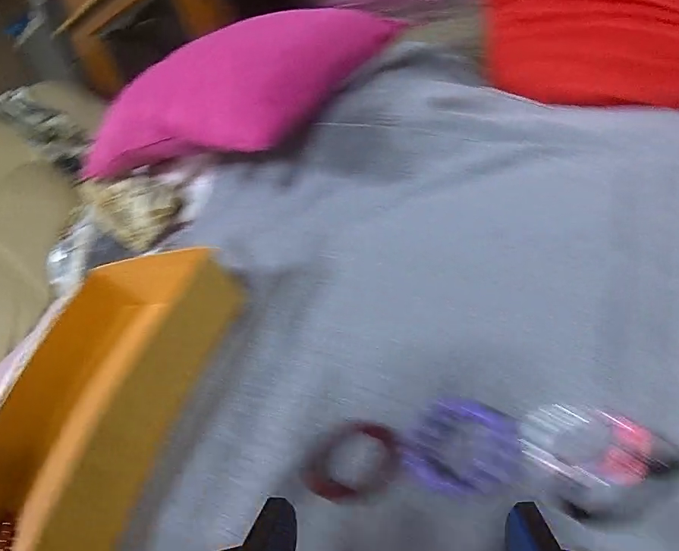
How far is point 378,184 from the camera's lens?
491 mm

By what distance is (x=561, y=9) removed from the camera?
0.59 meters

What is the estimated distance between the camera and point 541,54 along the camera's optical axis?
0.61 m

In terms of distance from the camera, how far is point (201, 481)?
0.853ft

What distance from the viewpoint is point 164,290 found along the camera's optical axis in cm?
43.1

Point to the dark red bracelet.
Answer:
[351, 463]

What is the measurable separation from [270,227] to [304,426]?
0.27 m

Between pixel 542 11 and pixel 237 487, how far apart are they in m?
0.77

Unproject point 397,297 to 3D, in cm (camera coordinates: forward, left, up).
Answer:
(33.2, -4.1, -1.6)

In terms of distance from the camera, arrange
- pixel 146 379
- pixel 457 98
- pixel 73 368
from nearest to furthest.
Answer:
1. pixel 146 379
2. pixel 73 368
3. pixel 457 98

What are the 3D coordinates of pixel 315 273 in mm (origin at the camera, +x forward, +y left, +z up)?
(388, 20, 2)

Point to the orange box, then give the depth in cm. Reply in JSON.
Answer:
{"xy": [86, 399], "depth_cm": 38.6}

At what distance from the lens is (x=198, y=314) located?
34.0cm

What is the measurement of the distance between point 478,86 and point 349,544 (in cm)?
60.3

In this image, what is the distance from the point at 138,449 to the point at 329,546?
154 mm

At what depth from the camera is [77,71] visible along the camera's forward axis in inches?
37.42

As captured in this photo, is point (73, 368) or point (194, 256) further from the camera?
point (73, 368)

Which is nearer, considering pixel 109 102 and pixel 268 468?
pixel 268 468

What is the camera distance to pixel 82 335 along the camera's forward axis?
0.44 metres
